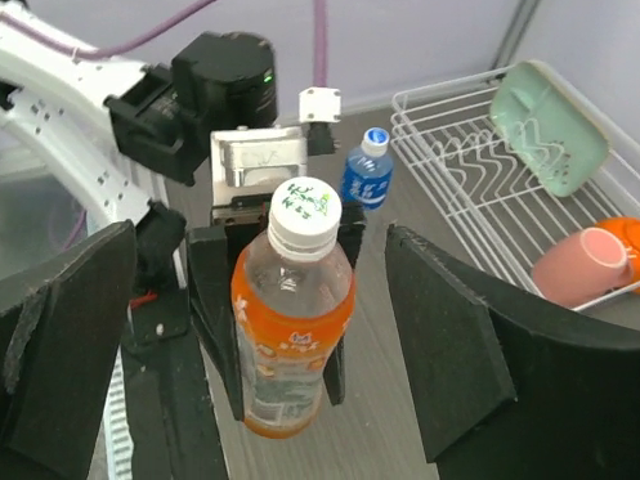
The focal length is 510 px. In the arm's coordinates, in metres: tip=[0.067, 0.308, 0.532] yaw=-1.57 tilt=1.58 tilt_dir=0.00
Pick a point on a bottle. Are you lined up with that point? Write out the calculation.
Bottle: at (292, 283)
Going straight down, the gripper lands at: (254, 419)
Gap right in the image ≈ 0.016 m
Gap up in the image ≈ 0.023 m
Image right, in the arm's axes = (cos(yaw), sin(yaw)) = (cos(-1.57), sin(-1.57)) = (0.001, -1.000)
Image up, in the arm's axes = (-sin(yaw), cos(yaw)) = (1.000, 0.001)
Move = gap right × image right + gap up × image up = 0.016 × (0.001, -1.000) + 0.023 × (1.000, 0.001) = (0.023, -0.016) m
Goal = tip + move = (0.067, 0.308) + (0.023, -0.016) = (0.090, 0.292) m
Length of the move = √(0.023² + (-0.016)²) = 0.028 m
Lined up (within 0.02 m)? 0.028 ≥ 0.02, so no
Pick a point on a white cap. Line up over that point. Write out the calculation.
White cap: at (307, 209)
Going straight down, the gripper lands at: (254, 419)
Gap right in the image ≈ 0.020 m
Gap up in the image ≈ 0.038 m
Image right, in the arm's axes = (cos(yaw), sin(yaw)) = (cos(-1.57), sin(-1.57)) = (0.001, -1.000)
Image up, in the arm's axes = (-sin(yaw), cos(yaw)) = (1.000, 0.001)
Move = gap right × image right + gap up × image up = 0.020 × (0.001, -1.000) + 0.038 × (1.000, 0.001) = (0.038, -0.020) m
Goal = tip + move = (0.067, 0.308) + (0.038, -0.020) = (0.105, 0.288) m
Length of the move = √(0.038² + (-0.020)²) = 0.043 m
Lined up already (within 0.02 m)? 0.043 ≥ 0.02, so no
